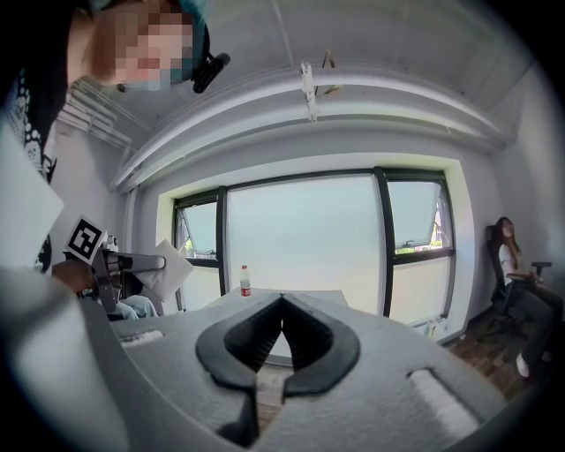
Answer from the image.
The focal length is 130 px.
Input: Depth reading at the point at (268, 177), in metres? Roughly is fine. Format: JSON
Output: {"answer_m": 1.3}
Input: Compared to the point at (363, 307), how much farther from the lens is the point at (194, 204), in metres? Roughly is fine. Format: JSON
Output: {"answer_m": 0.5}
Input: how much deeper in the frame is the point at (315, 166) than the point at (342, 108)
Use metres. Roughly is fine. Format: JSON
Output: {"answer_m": 0.4}
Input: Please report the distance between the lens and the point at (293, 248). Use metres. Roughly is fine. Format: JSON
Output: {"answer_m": 1.3}
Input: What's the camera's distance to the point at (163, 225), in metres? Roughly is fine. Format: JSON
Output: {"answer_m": 1.5}
